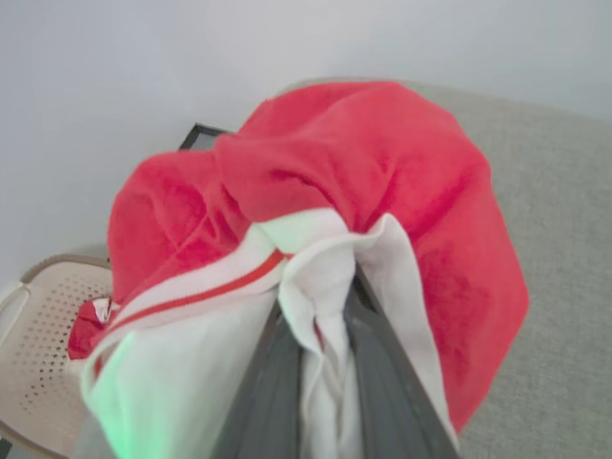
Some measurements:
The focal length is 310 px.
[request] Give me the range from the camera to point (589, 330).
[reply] 164 millimeters
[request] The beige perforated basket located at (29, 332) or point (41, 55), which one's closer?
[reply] Point (41, 55)
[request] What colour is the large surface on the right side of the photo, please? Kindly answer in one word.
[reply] Grey
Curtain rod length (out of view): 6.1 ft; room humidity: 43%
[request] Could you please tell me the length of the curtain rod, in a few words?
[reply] 6.1 ft
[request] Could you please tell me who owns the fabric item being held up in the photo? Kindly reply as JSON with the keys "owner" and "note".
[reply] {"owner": null, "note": "The photo does not show who owns it."}
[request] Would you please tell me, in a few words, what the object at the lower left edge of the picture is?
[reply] A perforated laundry basket
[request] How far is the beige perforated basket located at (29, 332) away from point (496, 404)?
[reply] 644 millimeters
